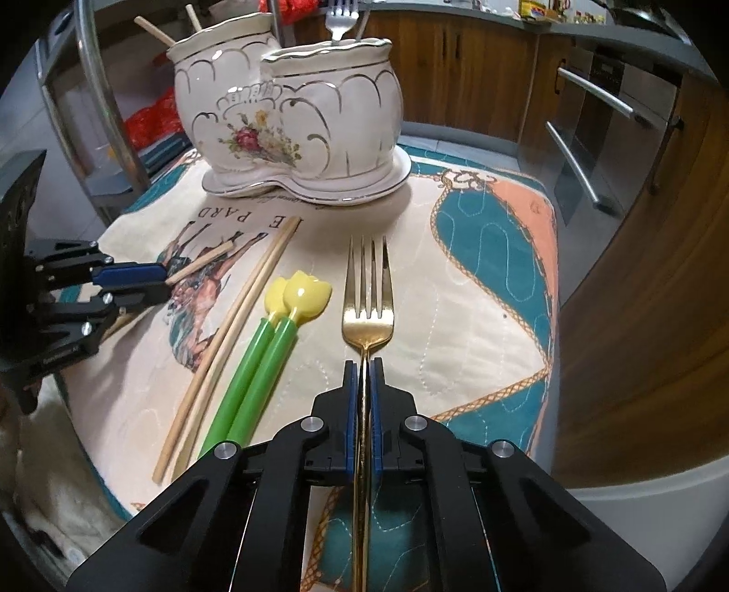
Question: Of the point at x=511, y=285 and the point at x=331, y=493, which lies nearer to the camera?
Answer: The point at x=331, y=493

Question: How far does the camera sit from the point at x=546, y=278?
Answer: About 15.5 cm

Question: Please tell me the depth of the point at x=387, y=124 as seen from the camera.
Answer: About 14.4 cm

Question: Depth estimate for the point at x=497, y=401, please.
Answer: About 11.4 cm

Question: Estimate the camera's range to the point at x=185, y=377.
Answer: About 12.8 cm

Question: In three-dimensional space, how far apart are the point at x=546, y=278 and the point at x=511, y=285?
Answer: About 3.2 cm

